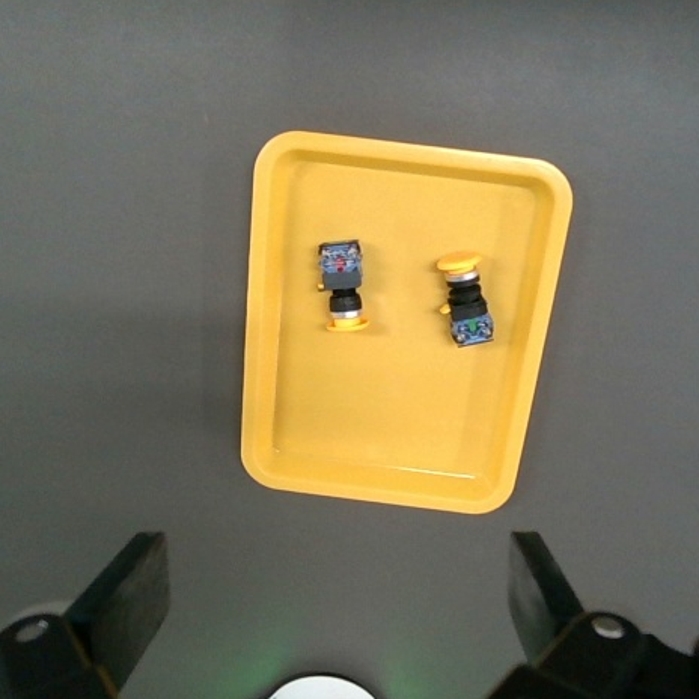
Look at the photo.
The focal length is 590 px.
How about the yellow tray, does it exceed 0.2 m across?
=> yes
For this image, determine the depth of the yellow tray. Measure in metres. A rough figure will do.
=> roughly 0.57 m
